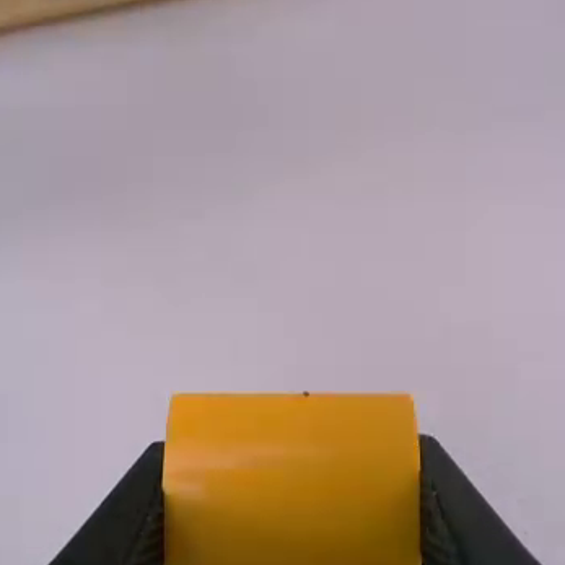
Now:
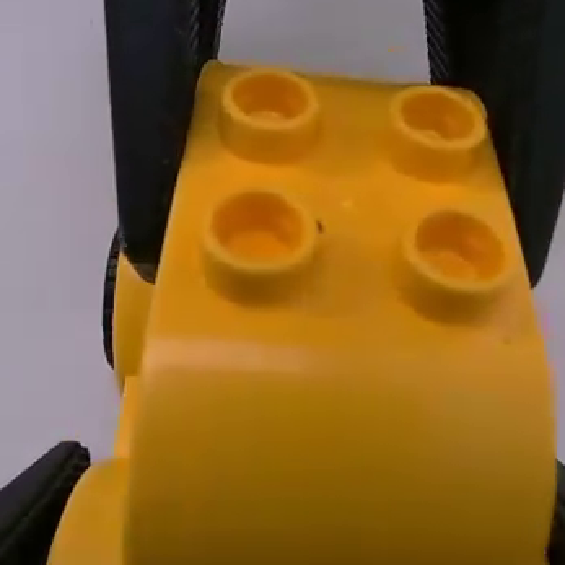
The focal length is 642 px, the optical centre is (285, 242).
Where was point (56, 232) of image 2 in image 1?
out of view
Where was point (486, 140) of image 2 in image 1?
out of view
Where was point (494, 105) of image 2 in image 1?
out of view
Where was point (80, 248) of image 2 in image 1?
out of view
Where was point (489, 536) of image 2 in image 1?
on the gripper
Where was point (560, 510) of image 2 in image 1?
on the gripper
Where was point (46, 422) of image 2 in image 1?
out of view
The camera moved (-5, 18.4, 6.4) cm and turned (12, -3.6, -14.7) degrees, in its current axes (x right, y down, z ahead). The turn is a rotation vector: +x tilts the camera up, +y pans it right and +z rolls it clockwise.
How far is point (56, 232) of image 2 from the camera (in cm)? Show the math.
In image 1: out of view, so can't triangulate
Estimated depth ≈ 13.3 cm
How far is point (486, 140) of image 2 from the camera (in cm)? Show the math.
In image 1: out of view, so can't triangulate
Estimated depth ≈ 6.6 cm
